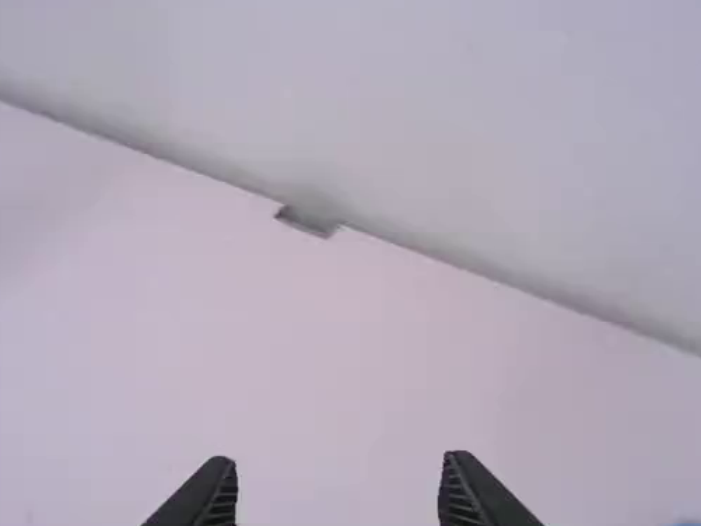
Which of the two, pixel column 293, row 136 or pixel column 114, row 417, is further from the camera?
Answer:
Pixel column 293, row 136
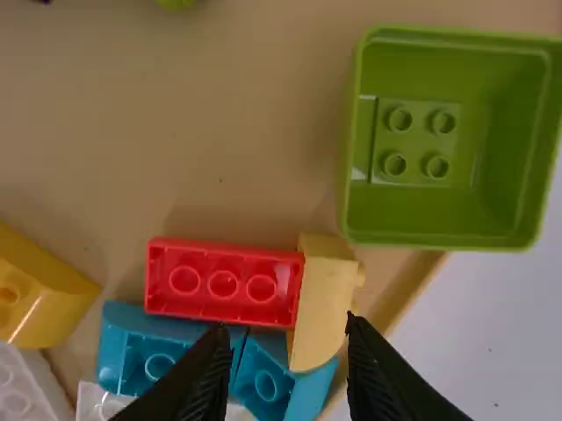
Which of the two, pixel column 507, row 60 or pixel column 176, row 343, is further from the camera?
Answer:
Pixel column 176, row 343
